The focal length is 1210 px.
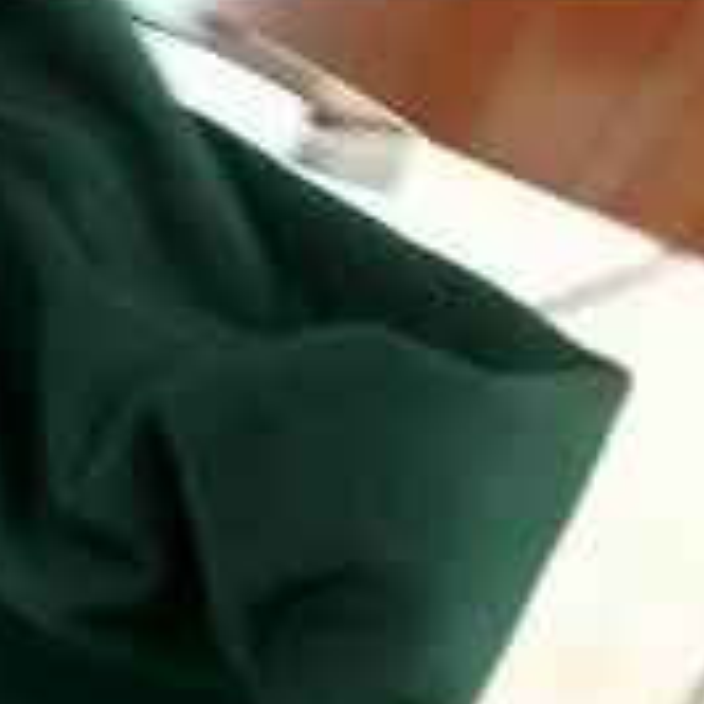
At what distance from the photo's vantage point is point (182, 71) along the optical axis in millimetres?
349

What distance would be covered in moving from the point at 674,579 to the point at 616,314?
122 mm

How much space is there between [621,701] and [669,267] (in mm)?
180

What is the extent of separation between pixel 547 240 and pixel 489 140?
2.925 ft

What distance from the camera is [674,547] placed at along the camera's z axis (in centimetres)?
49.1

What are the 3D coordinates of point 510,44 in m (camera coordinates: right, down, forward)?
(0.160, -0.308, 1.284)

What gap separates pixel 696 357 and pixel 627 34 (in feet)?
3.115

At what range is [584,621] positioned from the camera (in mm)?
477

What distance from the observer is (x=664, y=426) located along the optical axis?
18.57 inches

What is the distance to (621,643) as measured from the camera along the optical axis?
489 millimetres

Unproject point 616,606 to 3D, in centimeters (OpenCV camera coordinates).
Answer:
(10.6, 10.2, 48.2)

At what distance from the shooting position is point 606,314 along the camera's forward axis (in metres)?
0.444

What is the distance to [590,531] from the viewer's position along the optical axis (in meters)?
0.467

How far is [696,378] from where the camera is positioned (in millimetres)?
474

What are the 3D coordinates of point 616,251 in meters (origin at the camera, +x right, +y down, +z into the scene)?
(0.093, -0.035, 0.440)

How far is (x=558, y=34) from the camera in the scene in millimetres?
1309

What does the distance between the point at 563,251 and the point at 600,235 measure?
1.7 centimetres
